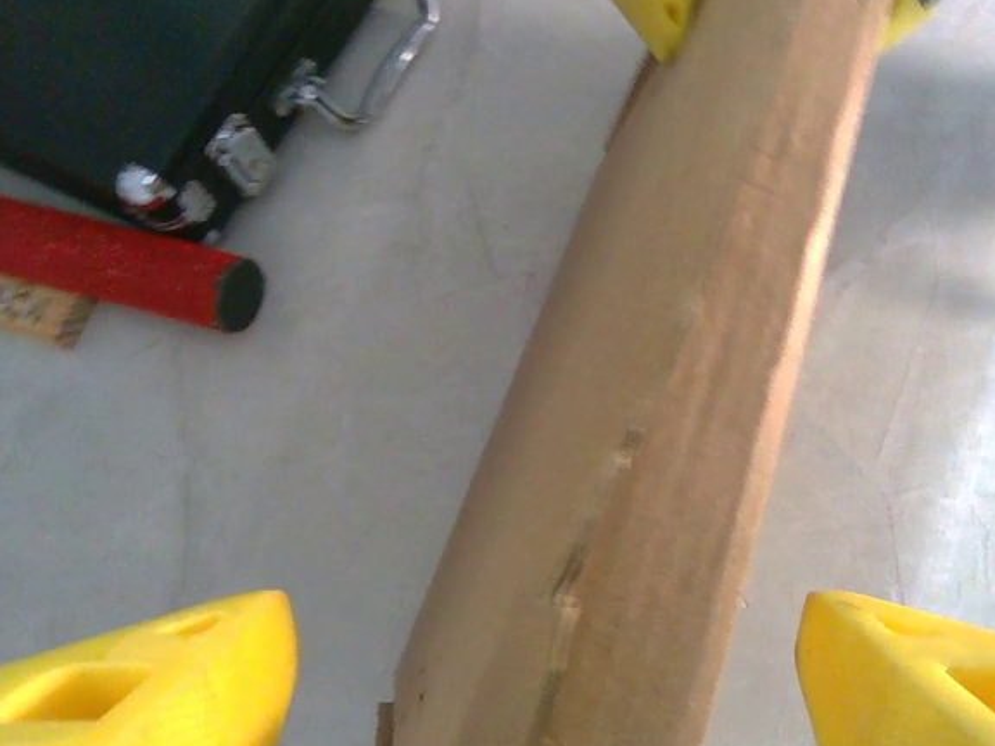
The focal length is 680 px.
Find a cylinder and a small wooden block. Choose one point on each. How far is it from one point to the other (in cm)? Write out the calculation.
Cylinder: at (109, 261), depth: about 32.4 cm
Small wooden block: at (47, 313), depth: about 34.4 cm
Offset in the image plane: about 5.1 cm
Depth offset = 34.4 - 32.4 = 2.0 cm
Straight-line distance = sqrt(offset in the image plane^2 + depth offset^2) = sqrt(5.1^2 + 2.0^2) = 5.5 cm
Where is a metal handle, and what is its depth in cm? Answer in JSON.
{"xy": [304, 92], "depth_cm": 35.5}
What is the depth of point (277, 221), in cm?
36.8
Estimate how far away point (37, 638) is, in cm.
31.0
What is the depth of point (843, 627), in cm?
8.1
